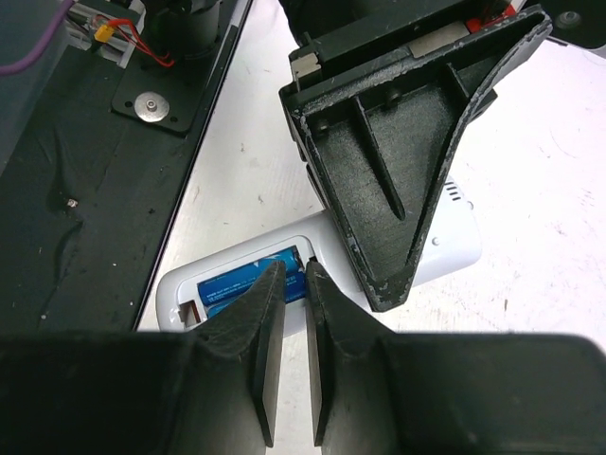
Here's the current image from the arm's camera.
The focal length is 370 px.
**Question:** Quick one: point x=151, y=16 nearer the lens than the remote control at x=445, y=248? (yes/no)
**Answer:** no

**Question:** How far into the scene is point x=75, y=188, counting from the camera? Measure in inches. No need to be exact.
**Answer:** 12 in

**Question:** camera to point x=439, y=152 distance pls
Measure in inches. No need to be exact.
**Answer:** 6 in

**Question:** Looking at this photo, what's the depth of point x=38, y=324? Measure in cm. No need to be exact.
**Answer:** 28 cm

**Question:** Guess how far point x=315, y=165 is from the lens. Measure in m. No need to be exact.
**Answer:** 0.14 m

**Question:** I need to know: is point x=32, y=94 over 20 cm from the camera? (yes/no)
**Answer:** yes

